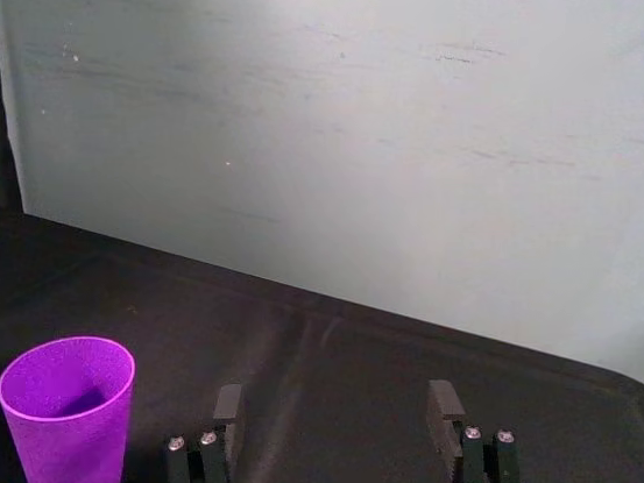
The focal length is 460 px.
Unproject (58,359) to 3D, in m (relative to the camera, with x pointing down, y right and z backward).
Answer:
(0.064, -0.142, -0.242)

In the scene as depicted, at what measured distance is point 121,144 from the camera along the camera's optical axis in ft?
2.770

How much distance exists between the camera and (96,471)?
0.235 meters

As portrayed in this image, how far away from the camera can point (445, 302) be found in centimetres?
79.5

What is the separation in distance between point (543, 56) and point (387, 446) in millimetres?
556

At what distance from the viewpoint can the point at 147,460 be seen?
29.4 cm

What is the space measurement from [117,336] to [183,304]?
0.074 metres

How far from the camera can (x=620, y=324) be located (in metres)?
0.732

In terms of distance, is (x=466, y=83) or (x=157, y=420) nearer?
(x=157, y=420)

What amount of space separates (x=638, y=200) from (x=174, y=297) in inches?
25.24

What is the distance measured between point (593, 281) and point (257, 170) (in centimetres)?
56.4

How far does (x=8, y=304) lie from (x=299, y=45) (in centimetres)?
53.1

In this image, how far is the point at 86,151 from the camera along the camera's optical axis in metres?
0.870

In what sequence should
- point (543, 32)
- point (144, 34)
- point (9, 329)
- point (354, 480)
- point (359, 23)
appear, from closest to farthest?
point (354, 480) → point (9, 329) → point (543, 32) → point (359, 23) → point (144, 34)

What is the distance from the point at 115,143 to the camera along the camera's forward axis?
0.846m

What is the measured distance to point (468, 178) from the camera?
2.327 feet

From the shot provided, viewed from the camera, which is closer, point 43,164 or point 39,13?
point 39,13

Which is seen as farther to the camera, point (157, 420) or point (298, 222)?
point (298, 222)

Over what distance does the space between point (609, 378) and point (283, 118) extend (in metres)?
0.562

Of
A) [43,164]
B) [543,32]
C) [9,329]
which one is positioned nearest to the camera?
[9,329]

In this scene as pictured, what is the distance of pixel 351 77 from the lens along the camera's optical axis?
70.0 cm

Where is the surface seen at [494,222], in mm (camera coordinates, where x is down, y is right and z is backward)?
(-29, 268, -724)

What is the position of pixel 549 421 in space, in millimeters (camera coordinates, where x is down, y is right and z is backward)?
(148, 186, -384)
